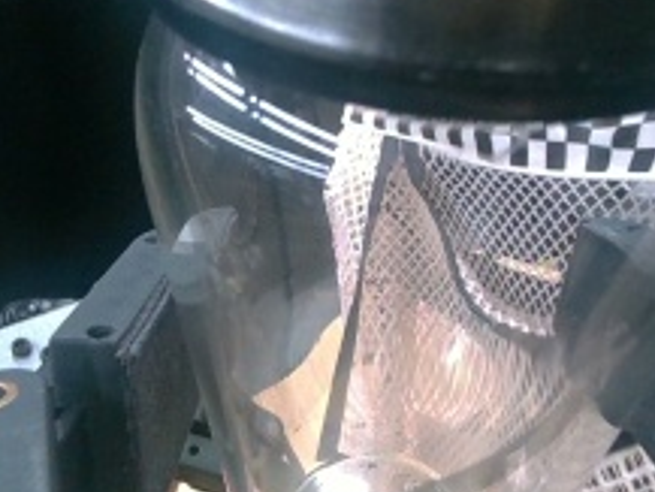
Q: Give the depth of the spot at pixel (13, 351) relative to the camera.
A: Roughly 162 millimeters.
Q: Distance of the spot at pixel (86, 357) from the lens?
A: Roughly 72 millimeters.
Q: How far apart are the spot at pixel (22, 89) and the spot at pixel (113, 16) in real space, point to point?
A: Roughly 196 millimeters.
Q: Does the spot at pixel (34, 173) fall at a range of less than 600 millimeters from the camera? (yes/no)
A: No.
Q: Is the spot at pixel (22, 89) or is the spot at pixel (119, 363) the farther one from the camera?
A: The spot at pixel (22, 89).
